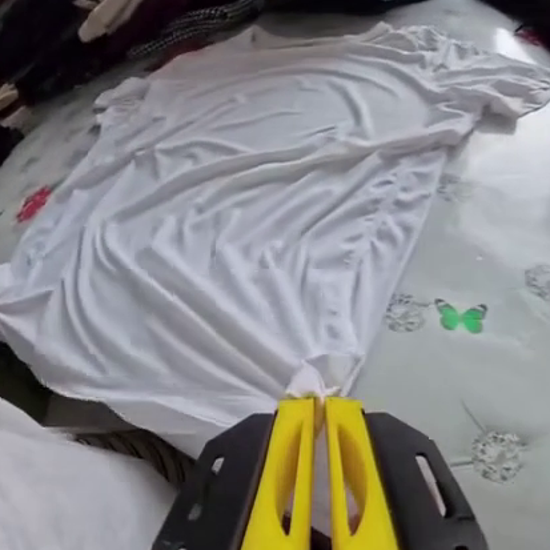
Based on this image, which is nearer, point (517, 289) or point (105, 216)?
point (517, 289)

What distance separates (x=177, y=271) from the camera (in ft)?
1.04

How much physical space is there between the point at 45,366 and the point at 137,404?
0.482ft

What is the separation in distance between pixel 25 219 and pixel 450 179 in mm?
557

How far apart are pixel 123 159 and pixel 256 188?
221mm

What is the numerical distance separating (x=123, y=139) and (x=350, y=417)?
0.52 meters

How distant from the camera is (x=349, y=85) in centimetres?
42.3

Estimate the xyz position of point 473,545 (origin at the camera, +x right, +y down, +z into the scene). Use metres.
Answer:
(0.040, 0.050, 0.052)

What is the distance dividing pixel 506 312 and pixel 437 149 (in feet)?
0.56

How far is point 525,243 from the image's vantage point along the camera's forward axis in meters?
0.25

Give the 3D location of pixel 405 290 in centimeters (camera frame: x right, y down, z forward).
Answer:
(9.0, 0.8, 25.4)

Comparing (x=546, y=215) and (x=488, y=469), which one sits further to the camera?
(x=546, y=215)

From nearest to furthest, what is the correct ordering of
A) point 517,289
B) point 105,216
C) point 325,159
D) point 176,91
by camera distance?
point 517,289
point 325,159
point 105,216
point 176,91

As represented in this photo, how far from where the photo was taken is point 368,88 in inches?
16.14

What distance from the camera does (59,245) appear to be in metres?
0.42

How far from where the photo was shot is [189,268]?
318 millimetres

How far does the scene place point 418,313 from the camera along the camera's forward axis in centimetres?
24.1

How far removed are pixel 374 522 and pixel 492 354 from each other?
190 mm

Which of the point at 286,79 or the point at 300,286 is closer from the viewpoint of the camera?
the point at 300,286

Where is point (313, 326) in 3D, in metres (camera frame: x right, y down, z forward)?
(0.026, 0.035, 0.253)

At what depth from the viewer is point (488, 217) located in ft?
0.90

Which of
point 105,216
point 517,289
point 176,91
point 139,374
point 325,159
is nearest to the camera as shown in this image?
point 517,289

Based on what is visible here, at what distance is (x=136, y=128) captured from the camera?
1.674ft
